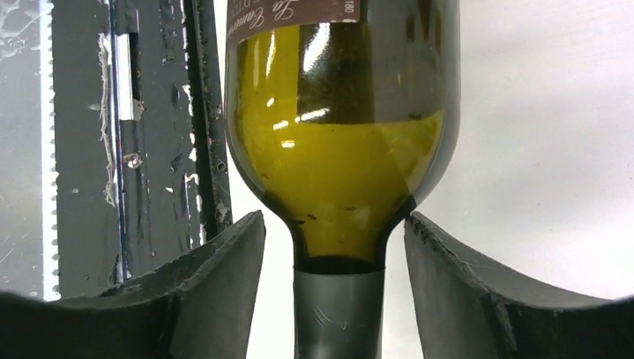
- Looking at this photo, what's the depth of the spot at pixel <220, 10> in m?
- Depth: 0.282 metres.
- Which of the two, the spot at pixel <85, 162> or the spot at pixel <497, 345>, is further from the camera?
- I think the spot at pixel <85, 162>.
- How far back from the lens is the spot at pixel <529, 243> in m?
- That's 0.208 metres.
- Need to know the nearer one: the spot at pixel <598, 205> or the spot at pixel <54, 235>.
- The nearer one is the spot at pixel <598, 205>.
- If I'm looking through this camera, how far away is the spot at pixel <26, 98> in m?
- I'd estimate 0.309 metres.
